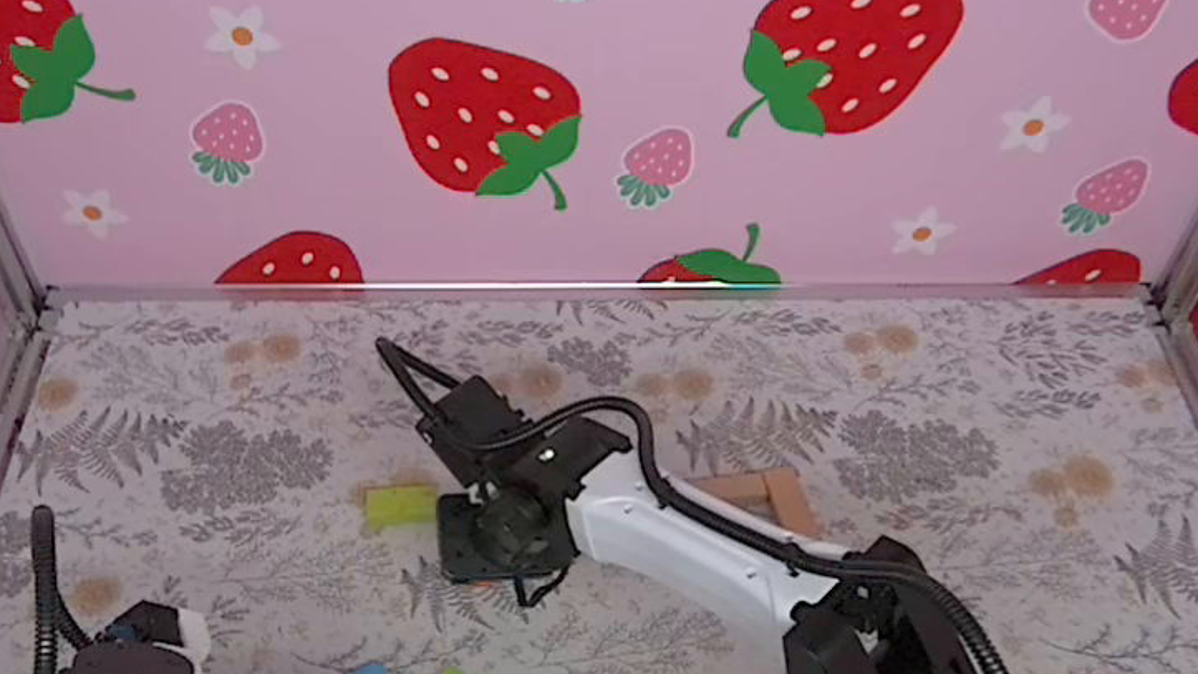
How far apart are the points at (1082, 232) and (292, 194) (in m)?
0.79
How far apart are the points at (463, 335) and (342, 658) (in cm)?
36.2
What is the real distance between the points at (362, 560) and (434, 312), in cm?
29.5
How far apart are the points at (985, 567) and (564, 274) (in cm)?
50.0
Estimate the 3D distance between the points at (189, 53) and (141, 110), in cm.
7.9
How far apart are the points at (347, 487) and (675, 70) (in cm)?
47.6
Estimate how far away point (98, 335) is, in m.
1.21
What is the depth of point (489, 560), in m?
0.92
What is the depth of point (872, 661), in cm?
67.3
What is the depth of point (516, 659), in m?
0.98
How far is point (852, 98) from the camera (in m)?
1.10
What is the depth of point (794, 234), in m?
1.22
